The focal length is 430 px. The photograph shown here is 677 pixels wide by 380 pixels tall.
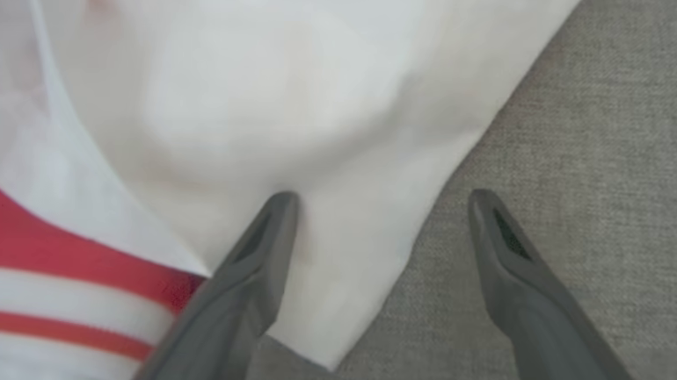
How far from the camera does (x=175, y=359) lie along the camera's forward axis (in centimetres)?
7.0

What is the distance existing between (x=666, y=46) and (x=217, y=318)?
128mm

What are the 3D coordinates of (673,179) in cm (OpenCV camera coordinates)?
(8.1, -0.3, 9.3)

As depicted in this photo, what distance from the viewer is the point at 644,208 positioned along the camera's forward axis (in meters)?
0.093

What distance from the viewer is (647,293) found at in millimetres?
88

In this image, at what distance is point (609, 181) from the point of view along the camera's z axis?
97mm

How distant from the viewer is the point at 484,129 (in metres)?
0.109

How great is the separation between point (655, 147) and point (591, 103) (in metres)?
0.019

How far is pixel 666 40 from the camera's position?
0.104 meters

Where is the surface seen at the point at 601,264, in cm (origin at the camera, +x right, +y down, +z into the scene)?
(6.2, 1.8, 9.3)

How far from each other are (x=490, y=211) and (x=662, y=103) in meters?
0.056

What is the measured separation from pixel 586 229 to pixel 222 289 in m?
0.082

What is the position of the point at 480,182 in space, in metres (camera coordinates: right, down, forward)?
(0.037, -0.002, 0.106)

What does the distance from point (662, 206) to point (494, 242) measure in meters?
0.047

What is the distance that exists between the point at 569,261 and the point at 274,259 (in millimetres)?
68

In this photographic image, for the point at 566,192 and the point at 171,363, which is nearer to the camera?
the point at 171,363

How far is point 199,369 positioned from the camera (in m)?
0.069

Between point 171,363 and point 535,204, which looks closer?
point 171,363

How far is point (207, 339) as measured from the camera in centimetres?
7.4

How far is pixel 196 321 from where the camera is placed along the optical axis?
0.250 ft
